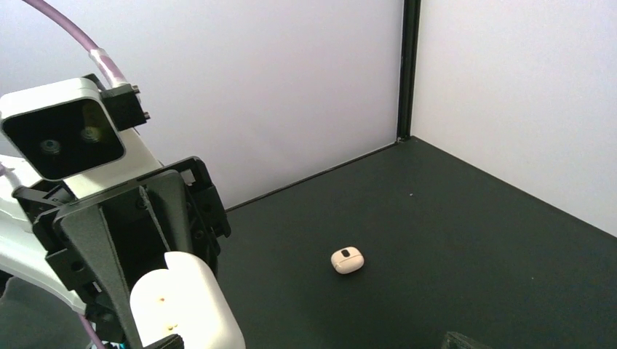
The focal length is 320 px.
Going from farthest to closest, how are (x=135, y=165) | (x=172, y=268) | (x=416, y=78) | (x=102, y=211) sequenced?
1. (x=416, y=78)
2. (x=135, y=165)
3. (x=102, y=211)
4. (x=172, y=268)

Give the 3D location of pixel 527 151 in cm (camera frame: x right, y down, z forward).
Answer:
(46.5, -5.0, 65.1)

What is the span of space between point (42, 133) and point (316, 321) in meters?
0.436

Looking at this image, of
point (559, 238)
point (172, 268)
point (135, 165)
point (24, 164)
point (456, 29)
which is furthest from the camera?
point (456, 29)

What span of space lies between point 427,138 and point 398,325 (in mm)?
585

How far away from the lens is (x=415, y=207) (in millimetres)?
662

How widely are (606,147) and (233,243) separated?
690 mm

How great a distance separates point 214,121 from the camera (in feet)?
2.267

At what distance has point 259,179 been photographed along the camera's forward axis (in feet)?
2.678

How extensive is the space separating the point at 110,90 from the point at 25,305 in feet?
2.032

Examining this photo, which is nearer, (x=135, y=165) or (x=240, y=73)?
(x=135, y=165)

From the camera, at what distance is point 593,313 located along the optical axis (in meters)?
0.441

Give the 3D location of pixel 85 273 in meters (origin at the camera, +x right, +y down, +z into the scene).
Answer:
(-0.129, 0.058, 0.183)

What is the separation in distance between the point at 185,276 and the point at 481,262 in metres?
0.542

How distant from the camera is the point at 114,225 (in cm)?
17.6

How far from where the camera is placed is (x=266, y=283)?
54.4cm

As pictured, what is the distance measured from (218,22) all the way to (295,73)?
0.198 meters

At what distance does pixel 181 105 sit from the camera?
643 millimetres

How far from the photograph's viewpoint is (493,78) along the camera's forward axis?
66.2 cm

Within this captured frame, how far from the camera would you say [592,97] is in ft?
1.717

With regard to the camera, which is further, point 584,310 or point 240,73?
point 240,73

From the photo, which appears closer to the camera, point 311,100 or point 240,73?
point 240,73

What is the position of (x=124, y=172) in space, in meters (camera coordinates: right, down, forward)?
(-0.111, -0.002, 0.193)
